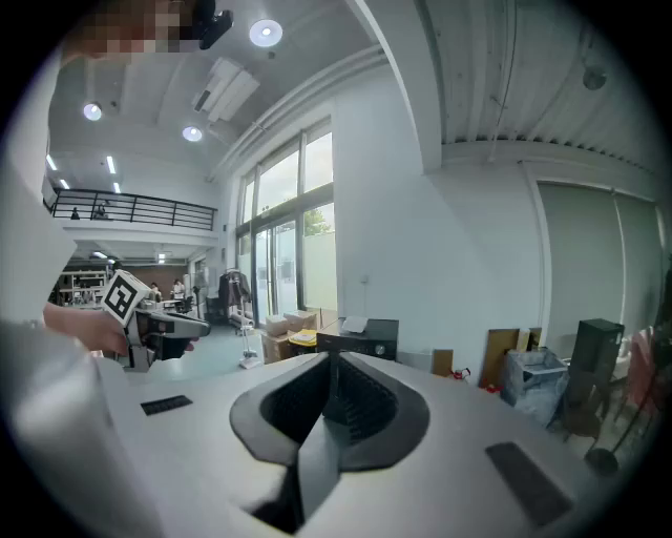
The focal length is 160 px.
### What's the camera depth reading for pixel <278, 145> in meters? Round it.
3.4 m

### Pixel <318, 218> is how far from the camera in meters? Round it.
2.7 m

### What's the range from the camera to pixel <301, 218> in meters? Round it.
2.9 m

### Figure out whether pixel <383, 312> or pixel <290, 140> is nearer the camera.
Pixel <383, 312>

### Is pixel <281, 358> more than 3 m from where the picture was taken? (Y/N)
N

